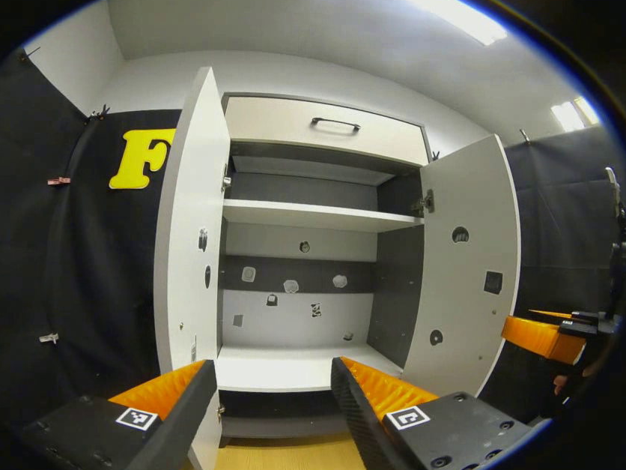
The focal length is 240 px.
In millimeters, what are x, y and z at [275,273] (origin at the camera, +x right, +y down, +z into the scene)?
(-111, 134, 706)

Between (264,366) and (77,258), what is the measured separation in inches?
29.00

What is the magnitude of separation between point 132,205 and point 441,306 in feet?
2.960

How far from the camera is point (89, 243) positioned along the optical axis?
532mm

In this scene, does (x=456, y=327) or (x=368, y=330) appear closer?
(x=456, y=327)

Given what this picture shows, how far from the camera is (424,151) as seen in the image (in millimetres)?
523

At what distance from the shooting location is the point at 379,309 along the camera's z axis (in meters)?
0.690

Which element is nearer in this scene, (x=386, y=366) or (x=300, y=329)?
(x=386, y=366)

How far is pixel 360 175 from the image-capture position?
2.190 ft

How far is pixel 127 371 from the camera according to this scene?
520mm

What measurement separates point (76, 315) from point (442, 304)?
1.086m

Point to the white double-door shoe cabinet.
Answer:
[311, 217]

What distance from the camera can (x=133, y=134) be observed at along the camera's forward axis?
61.2 centimetres

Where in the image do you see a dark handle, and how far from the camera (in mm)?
[335, 123], 485 mm

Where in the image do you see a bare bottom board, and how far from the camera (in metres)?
[289,366], 0.539 metres

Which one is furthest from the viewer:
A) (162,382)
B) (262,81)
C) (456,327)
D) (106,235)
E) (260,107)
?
(262,81)

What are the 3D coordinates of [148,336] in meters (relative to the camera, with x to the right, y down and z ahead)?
(-0.527, 0.379, 0.579)

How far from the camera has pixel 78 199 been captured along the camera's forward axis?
0.520 metres

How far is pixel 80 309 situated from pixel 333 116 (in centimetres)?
102.2

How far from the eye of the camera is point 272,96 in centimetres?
45.5
